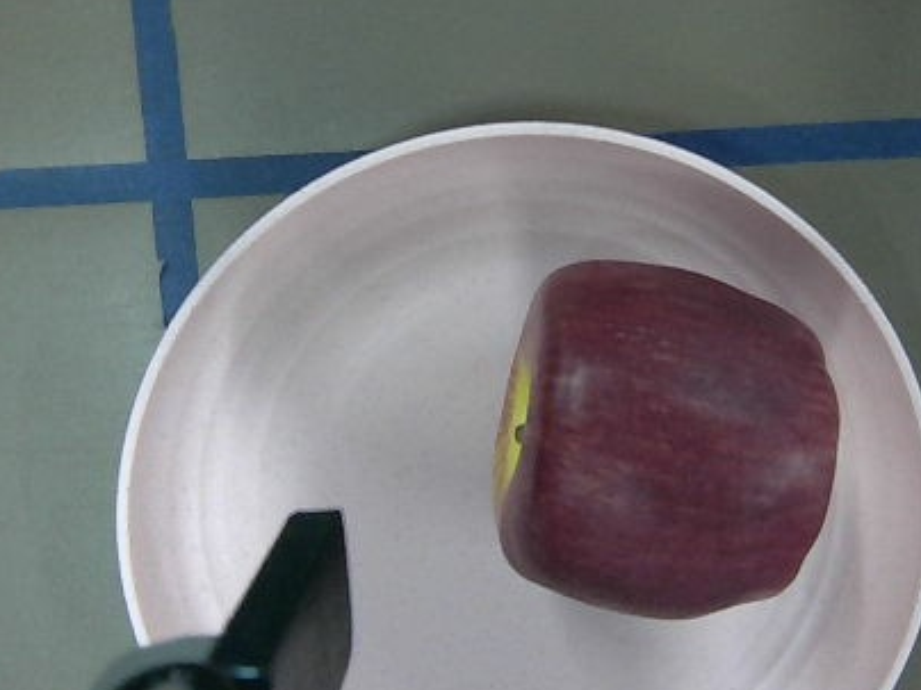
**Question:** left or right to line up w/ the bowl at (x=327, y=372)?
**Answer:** Left

